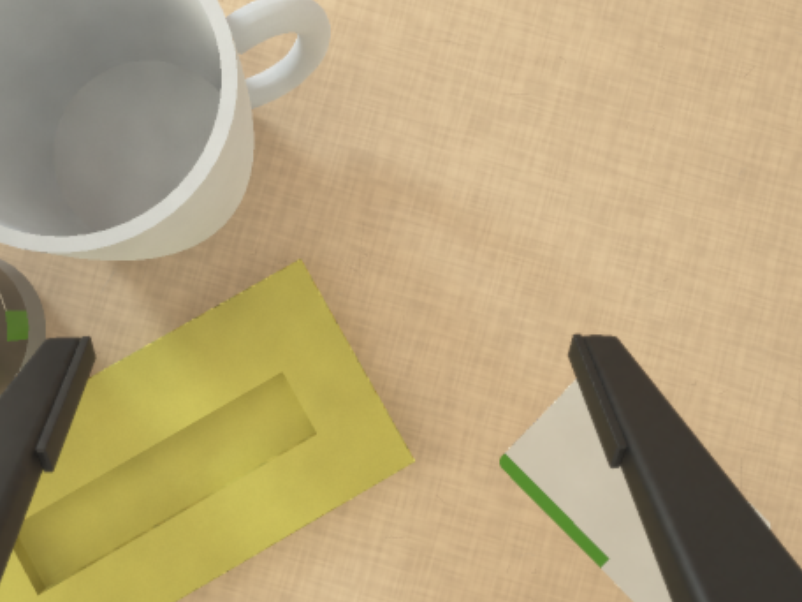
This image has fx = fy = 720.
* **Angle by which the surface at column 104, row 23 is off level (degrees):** 86 deg
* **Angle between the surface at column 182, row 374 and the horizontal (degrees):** 0 deg
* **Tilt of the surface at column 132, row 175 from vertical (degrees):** 90 deg
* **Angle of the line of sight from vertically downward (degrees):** 6 deg
